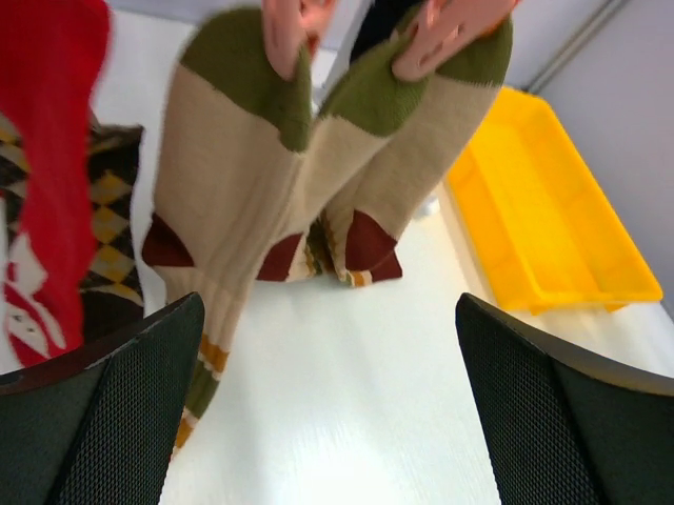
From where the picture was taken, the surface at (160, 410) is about 112 millimetres away.
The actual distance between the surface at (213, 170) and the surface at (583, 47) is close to 882 millimetres.
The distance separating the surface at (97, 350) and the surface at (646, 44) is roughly 931 millimetres.
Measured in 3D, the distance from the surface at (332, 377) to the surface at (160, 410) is 247 millimetres.
